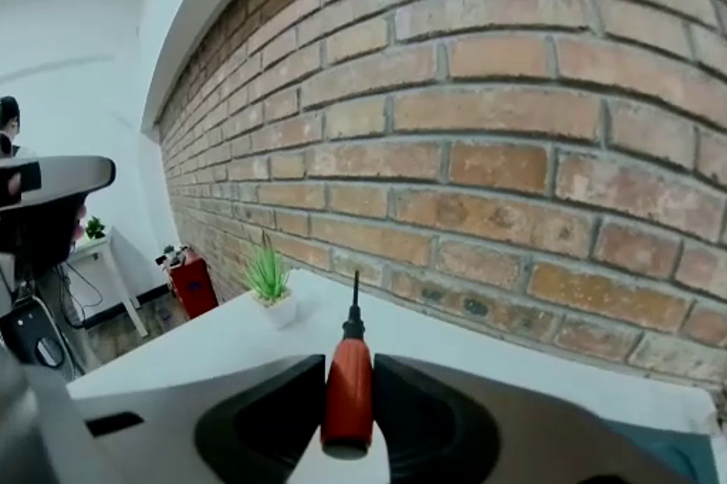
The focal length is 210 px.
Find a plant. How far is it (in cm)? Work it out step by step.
Position in the image: (266, 274)
Endpoints: (247, 281), (281, 260)
Size in the image = √((281 − 247)² + (281 − 260)²) = 40 px
Actual size ≈ 5.4 cm
Distance = focal length × actual size ÷ size in the image = 210 × 5.4 ÷ 40 = 28.4 cm
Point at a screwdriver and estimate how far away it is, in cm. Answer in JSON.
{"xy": [347, 410], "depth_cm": 8.4}
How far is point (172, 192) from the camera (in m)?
1.243
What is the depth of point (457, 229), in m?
0.242
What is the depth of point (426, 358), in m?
0.232
